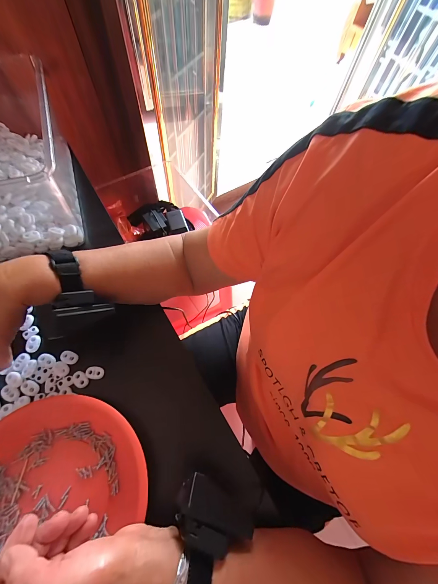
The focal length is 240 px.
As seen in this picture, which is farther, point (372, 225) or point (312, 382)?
point (312, 382)

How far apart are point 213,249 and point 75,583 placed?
0.288m

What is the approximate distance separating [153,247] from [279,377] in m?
0.223

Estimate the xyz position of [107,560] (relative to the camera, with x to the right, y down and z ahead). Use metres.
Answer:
(-0.079, 0.190, 0.171)

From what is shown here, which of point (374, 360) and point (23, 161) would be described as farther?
point (23, 161)

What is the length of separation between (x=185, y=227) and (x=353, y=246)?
24.08 inches

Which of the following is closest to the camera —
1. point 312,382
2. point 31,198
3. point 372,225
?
point 372,225

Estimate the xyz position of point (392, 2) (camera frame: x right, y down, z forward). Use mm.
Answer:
(745, -1244, 1040)

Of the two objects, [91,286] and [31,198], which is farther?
[31,198]

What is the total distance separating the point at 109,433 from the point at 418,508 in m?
0.286

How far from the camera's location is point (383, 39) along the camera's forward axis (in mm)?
1131

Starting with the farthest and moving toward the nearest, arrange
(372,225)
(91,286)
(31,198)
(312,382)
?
1. (31,198)
2. (91,286)
3. (312,382)
4. (372,225)

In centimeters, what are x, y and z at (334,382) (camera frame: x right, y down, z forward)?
(9.8, 7.7, 20.6)

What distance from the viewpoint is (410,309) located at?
0.521ft

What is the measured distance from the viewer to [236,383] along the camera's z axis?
0.431 metres

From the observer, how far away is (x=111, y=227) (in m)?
0.424

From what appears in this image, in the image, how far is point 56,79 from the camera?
1.714 ft

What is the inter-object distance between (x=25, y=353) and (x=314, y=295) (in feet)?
1.180

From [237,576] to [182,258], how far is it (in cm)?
30.9

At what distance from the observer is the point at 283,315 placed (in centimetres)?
23.4

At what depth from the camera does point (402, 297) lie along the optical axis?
0.162 metres

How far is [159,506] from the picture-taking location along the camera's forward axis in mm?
279

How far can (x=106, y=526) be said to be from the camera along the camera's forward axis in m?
0.247
